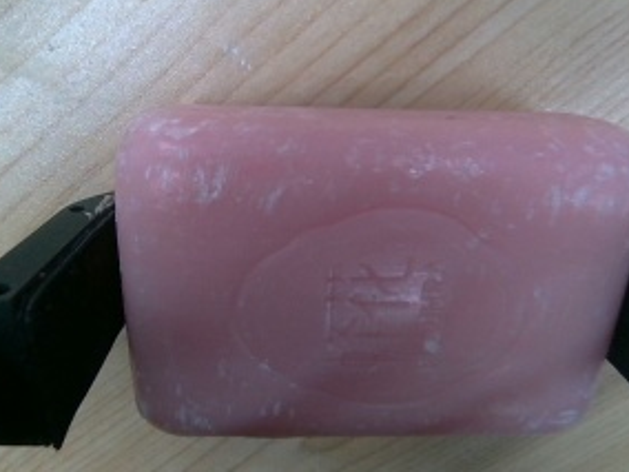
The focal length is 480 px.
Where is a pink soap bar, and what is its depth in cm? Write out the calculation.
Location: (377, 255)
Opposite edges: (123, 269), (626, 277)
Size in pixels = √((626 - 123)² + (277 - 269)²) = 503 px
Physical size ≈ 7.0 cm
Depth = focal length · physical size / size in pixels = 480 · 7.0 / 503 = 6.7 cm
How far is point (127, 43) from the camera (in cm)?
8.5
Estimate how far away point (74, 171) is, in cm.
9.2
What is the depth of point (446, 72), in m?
0.09
